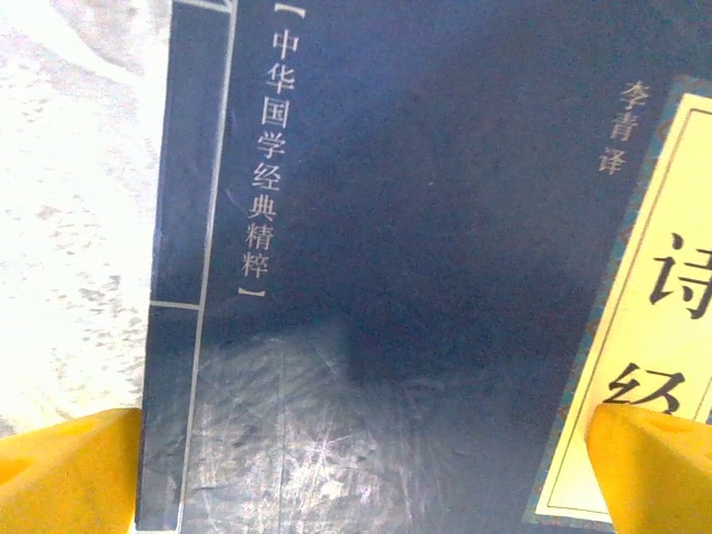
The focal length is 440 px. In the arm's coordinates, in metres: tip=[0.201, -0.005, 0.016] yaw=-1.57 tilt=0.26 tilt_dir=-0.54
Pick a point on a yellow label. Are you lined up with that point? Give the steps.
Yellow label: pixel (668, 300)
Where the gripper would land: (367, 431)
Gap right in the image ≈ 0.060 m
Gap up in the image ≈ 0.029 m
Image right, in the arm's axes = (cos(yaw), sin(yaw)) = (cos(-1.57), sin(-1.57)) = (0.001, -1.000)
Image up, in the arm's axes = (-sin(yaw), cos(yaw)) = (1.000, 0.001)
Move = gap right * image right + gap up * image up = 0.060 * (0.001, -1.000) + 0.029 * (1.000, 0.001) = (0.029, -0.060) m
New position = tip + move = (0.201, -0.005) + (0.029, -0.060) = (0.230, -0.065) m
Distance to move = sqrt(0.029^2 + (-0.060)^2) = 0.067 m
Lined up (within 0.02 m)? 0.067 >= 0.02, so no
